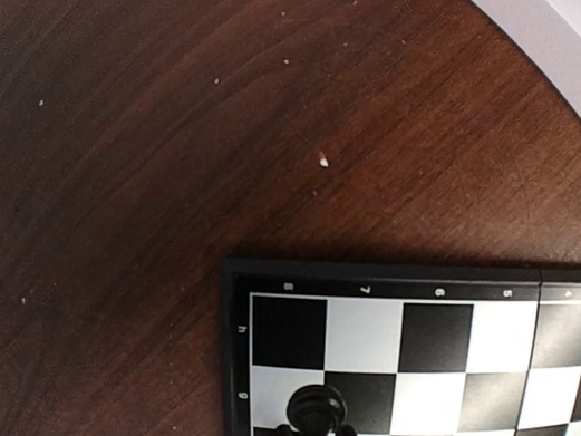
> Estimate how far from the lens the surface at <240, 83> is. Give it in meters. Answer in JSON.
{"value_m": 0.176}
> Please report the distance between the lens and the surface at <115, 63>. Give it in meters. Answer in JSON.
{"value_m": 0.187}
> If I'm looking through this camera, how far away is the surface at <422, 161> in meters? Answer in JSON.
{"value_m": 0.163}
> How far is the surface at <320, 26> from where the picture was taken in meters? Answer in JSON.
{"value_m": 0.171}
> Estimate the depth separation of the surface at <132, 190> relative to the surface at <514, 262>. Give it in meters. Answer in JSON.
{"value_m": 0.028}
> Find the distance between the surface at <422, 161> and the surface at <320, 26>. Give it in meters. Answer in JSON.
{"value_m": 0.083}
